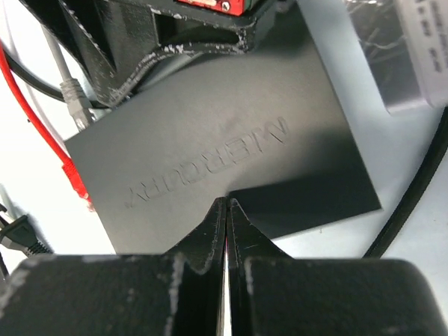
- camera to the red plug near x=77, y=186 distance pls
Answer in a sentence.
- I'd say 0.219 m.
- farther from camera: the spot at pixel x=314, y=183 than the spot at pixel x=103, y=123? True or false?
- false
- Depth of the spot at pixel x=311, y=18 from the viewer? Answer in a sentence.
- I'd say 0.150 m.
